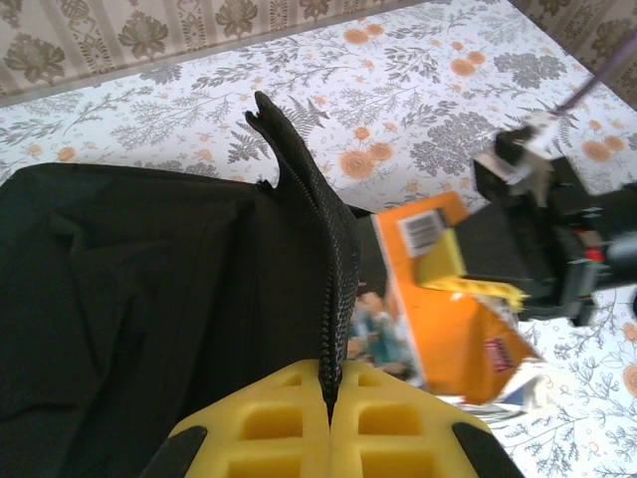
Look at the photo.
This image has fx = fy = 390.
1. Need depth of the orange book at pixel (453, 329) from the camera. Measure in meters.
Somewhere near 0.229 m.
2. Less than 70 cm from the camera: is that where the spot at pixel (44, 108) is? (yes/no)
yes
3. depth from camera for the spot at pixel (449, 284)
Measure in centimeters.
The depth is 23.1 cm.
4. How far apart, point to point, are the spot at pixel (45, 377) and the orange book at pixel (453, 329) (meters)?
I'd say 0.336 m.
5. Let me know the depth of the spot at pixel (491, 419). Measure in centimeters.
Looks like 19.6 cm.
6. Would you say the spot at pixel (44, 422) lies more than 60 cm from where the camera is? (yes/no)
no
